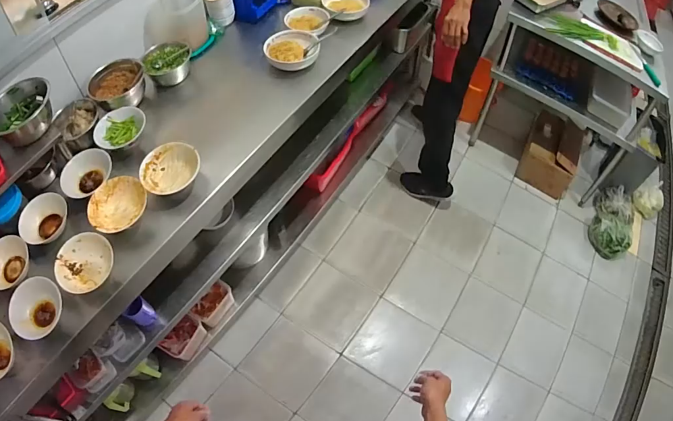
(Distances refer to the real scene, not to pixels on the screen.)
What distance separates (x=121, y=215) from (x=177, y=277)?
0.309m

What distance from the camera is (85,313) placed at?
2.604 feet

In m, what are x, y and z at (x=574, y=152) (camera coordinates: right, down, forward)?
(1.223, -0.247, 1.795)

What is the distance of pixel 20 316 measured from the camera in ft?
2.232

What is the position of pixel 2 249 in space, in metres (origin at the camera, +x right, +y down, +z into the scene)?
(-0.828, 0.134, 0.767)

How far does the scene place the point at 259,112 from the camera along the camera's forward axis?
3.720 ft

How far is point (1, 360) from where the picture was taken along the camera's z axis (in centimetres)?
63.4

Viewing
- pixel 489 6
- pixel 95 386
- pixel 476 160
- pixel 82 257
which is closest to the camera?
pixel 82 257

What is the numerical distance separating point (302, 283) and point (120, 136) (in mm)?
979

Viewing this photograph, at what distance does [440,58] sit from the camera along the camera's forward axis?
4.435 ft

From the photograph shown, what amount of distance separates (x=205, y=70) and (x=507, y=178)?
5.006 ft

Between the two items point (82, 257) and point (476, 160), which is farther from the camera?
point (476, 160)

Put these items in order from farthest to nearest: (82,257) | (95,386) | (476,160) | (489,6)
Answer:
(476,160), (489,6), (95,386), (82,257)

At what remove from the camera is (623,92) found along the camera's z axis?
4.361ft

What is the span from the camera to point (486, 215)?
72.52 inches

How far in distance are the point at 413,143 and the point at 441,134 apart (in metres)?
0.345

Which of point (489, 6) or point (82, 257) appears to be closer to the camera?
point (82, 257)

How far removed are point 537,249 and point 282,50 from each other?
1.459 m

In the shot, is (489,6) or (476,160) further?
(476,160)

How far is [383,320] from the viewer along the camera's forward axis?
5.325ft

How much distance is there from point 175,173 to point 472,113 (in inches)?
61.42

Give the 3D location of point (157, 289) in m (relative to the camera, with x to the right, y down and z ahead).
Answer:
(-0.505, 0.240, 1.075)

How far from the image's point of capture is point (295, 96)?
1161mm
